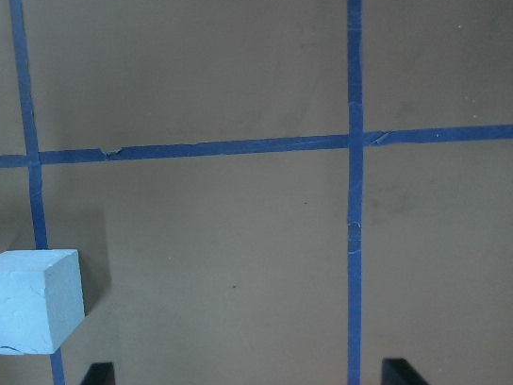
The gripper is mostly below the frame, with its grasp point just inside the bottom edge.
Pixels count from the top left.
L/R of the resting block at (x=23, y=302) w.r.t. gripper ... Left.
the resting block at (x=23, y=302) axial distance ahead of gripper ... 5 inches.
